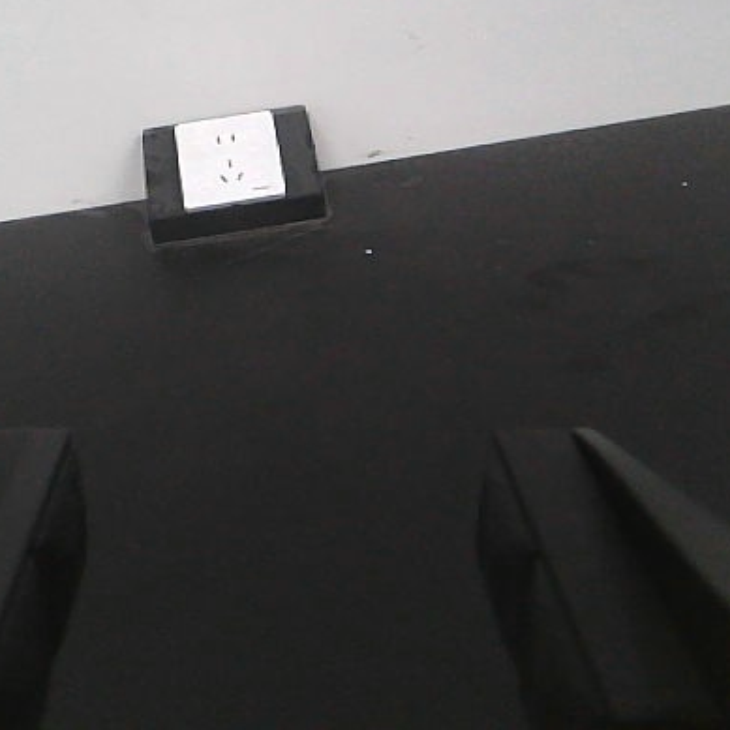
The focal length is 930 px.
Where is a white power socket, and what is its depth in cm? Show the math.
Position in the image: (228, 156)
Endpoints: (179, 168), (278, 152)
Apparent size = sqrt((278 - 179)^2 + (168 - 152)^2) = 100 px
Real size ≈ 8.3 cm
Distance from the camera = focal length * real size / apparent size = 930 * 8.3 / 100 = 77.2 cm
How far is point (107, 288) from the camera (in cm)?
71.8
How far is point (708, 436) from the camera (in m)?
0.508
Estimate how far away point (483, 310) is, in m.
0.629
